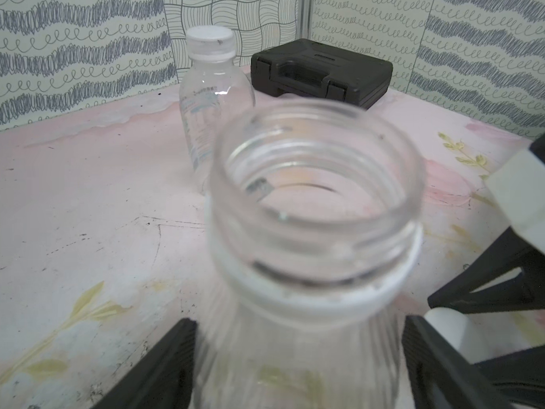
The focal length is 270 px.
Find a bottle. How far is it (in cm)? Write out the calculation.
Location: (217, 95)
Endpoints: (181, 113), (254, 99)
Size in the image = √((254 - 181)² + (113 - 99)²) = 74 px
True size ≈ 7.0 cm
Depth = focal length × true size / size in the image = 270 × 7.0 / 74 = 25.5 cm
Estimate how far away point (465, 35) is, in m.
0.549
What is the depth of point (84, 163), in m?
0.345
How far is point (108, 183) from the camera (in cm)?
32.3
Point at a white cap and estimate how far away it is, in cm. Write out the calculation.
Location: (211, 45)
Endpoints: (187, 43), (235, 43)
Size in the image = 235 - 187 = 48 px
True size ≈ 3.9 cm
Depth = focal length × true size / size in the image = 270 × 3.9 / 48 = 21.9 cm
